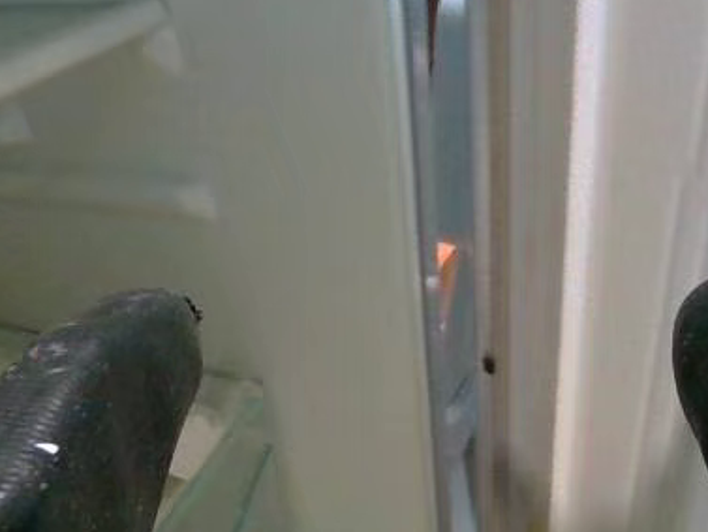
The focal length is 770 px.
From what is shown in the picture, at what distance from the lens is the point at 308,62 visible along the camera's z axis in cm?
27.6

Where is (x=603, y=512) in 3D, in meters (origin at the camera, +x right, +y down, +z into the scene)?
(0.102, 0.101, 0.303)

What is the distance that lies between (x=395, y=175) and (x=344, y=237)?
0.04 m

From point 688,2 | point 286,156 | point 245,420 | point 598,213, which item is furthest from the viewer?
point 245,420

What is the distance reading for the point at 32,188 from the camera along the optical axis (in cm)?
35.8

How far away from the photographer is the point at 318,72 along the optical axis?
0.28m

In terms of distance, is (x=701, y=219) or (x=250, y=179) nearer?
(x=701, y=219)

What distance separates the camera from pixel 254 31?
275 mm

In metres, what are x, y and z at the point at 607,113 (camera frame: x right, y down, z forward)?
(0.076, -0.046, 0.226)

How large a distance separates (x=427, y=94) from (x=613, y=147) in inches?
2.88

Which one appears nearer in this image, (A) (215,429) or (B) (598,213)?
(B) (598,213)

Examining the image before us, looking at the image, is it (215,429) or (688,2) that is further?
(215,429)

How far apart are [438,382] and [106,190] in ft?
0.56

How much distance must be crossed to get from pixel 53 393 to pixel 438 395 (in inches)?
11.45

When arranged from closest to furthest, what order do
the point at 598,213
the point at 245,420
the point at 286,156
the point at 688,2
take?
the point at 688,2 → the point at 598,213 → the point at 286,156 → the point at 245,420

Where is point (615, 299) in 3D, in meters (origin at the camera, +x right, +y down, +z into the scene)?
(0.088, 0.012, 0.252)

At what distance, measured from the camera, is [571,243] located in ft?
0.85

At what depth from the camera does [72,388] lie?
7.0cm

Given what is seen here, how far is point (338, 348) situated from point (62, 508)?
283 mm

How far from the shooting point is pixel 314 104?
284mm

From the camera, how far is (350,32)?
10.42 inches

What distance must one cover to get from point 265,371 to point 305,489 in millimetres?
81

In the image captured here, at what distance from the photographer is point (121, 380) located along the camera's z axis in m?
0.08
